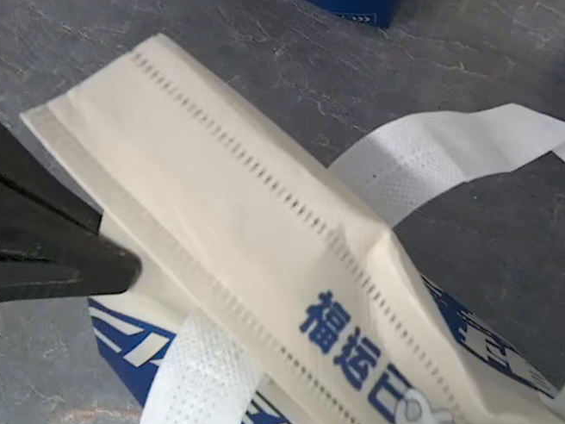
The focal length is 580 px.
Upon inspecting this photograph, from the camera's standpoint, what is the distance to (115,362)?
0.231m

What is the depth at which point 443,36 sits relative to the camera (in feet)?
1.474

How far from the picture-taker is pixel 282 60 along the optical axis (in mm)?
467

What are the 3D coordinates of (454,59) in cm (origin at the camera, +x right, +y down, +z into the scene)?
(14.0, -11.6, 44.1)

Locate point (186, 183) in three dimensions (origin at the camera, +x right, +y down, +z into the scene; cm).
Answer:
(-2.3, -0.7, 15.8)

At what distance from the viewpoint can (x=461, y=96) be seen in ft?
1.411

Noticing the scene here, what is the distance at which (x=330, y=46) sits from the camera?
0.465 metres

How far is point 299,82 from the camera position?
0.458 m

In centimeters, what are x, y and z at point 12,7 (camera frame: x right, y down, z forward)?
(-21.8, -16.3, 53.0)

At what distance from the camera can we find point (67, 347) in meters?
0.424

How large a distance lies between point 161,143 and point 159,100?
0.49 inches

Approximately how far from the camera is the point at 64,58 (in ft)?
1.650

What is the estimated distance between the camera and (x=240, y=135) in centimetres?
15.8
